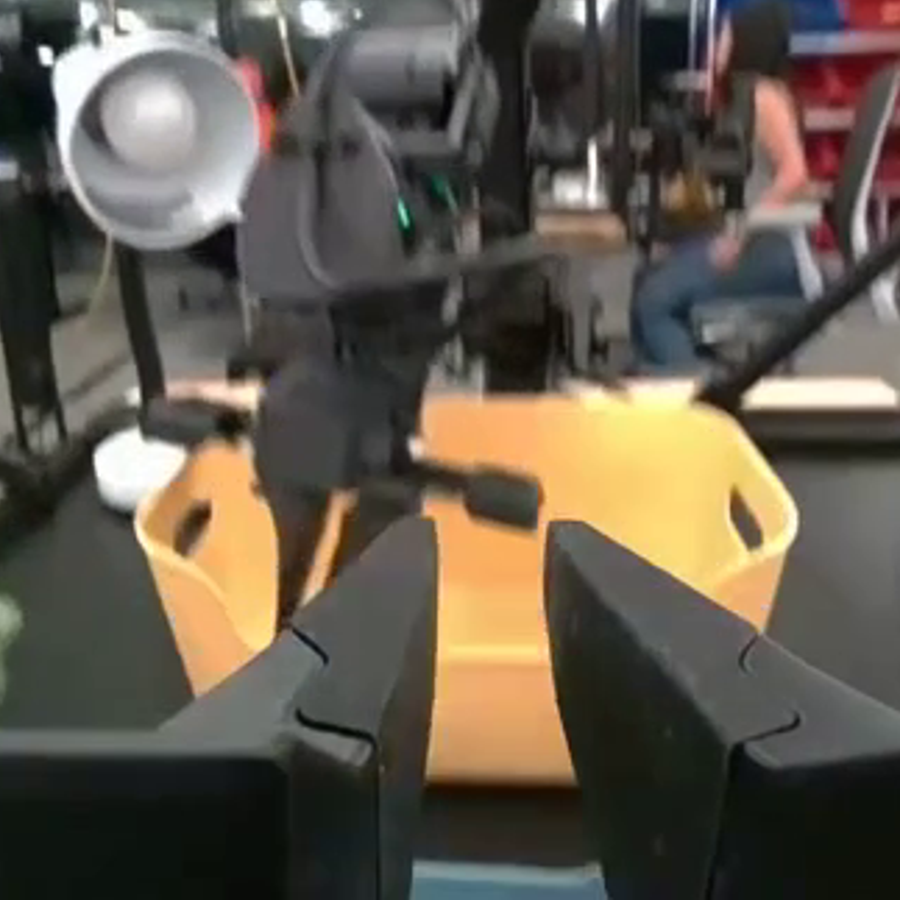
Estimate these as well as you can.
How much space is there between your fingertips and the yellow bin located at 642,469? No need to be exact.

approx. 44 centimeters

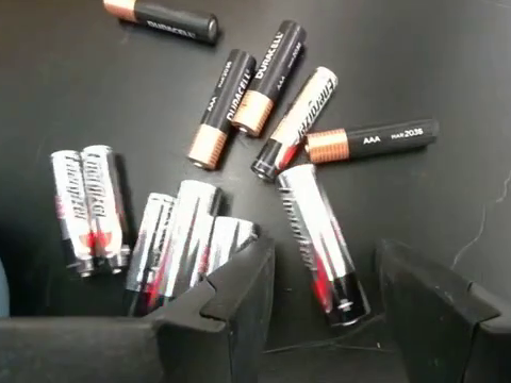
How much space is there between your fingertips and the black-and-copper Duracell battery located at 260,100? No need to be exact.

approx. 6 centimeters

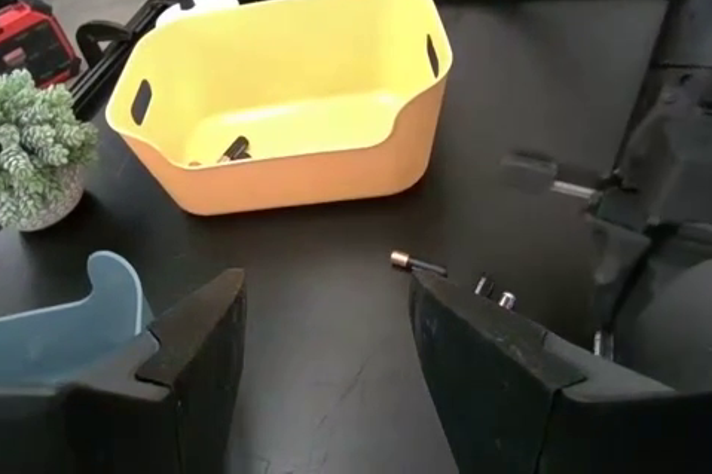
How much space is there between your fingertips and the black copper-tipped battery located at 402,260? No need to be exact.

approx. 30 centimeters

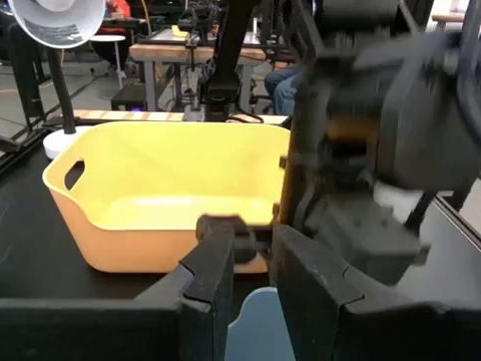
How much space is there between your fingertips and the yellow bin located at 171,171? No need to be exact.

approx. 41 centimeters

